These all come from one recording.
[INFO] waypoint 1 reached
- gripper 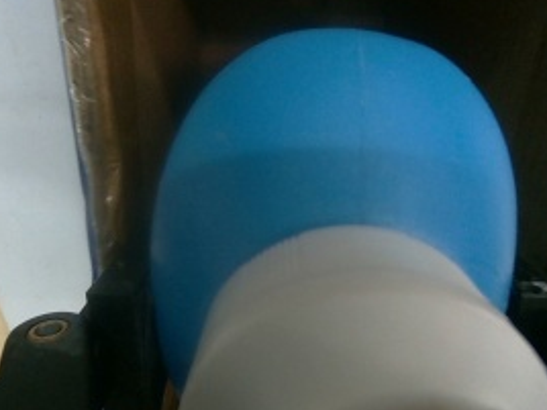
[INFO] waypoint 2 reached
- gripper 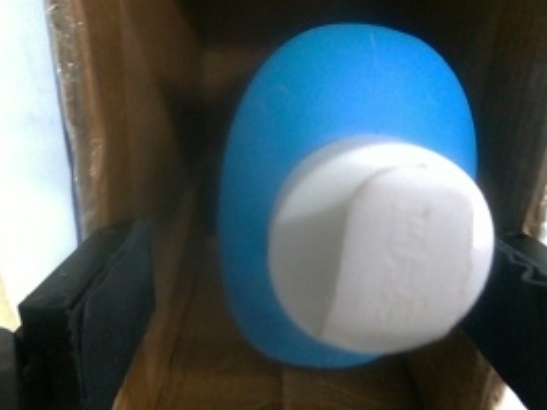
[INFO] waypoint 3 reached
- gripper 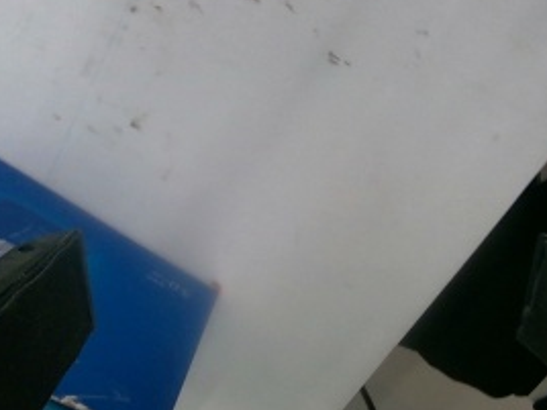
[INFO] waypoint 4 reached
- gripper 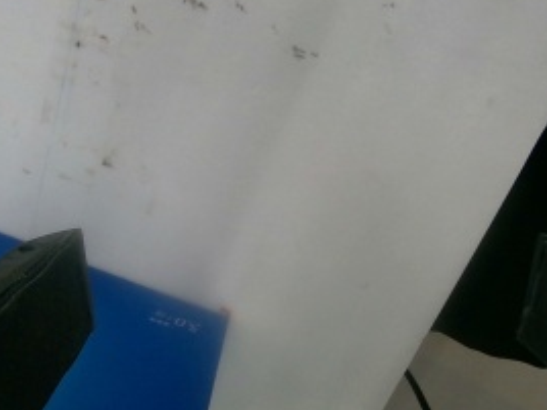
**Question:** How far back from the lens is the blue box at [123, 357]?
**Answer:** 24.5 cm.

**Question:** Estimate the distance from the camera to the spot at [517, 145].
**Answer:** 28.9 cm.

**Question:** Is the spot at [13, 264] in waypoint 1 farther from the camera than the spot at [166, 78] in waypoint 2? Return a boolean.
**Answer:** True

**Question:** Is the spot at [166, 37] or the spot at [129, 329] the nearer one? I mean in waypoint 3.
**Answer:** The spot at [129, 329].

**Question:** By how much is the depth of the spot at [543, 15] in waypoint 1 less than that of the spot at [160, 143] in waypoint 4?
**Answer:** 19.0 cm.

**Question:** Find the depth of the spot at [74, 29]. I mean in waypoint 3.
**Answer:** 29.9 cm.

